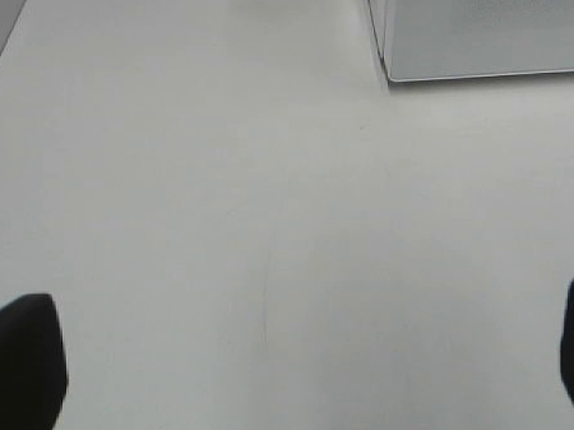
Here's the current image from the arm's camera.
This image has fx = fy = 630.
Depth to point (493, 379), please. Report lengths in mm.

374 mm.

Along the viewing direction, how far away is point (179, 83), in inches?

21.9 in.

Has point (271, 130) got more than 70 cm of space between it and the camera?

No.

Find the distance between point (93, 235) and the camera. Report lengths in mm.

458 mm.

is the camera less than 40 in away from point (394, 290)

Yes.

